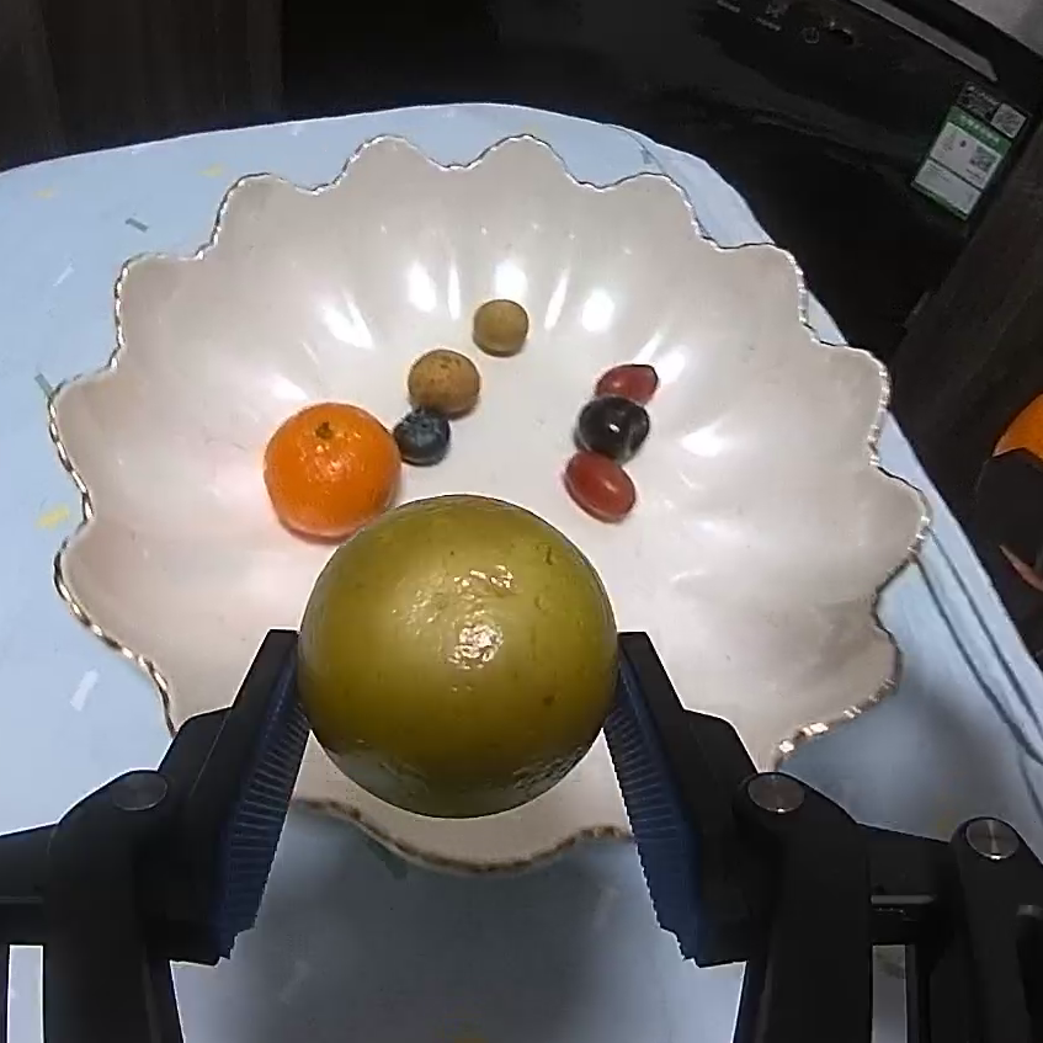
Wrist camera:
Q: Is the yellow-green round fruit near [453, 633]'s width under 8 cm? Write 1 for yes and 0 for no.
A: 1
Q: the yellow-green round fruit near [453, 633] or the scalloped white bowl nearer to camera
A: the yellow-green round fruit
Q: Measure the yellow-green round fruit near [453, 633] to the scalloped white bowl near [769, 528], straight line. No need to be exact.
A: around 22 cm
